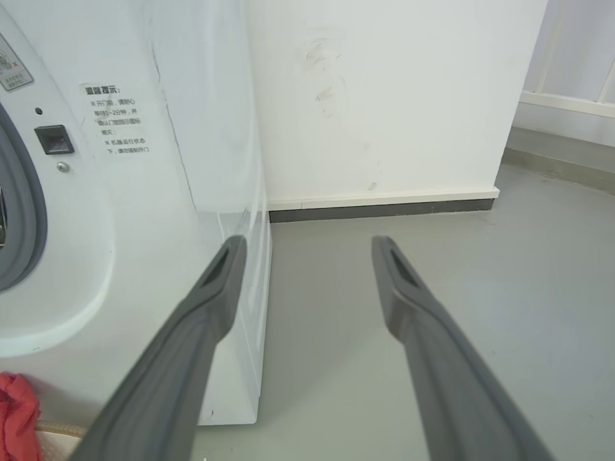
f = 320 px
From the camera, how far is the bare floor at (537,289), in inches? 28.5
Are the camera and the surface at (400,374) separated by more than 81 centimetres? No.
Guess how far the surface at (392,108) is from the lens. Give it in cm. 81.7
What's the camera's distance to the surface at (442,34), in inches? 28.5
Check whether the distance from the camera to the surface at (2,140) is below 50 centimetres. Yes.
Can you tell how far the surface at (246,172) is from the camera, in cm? 52.7
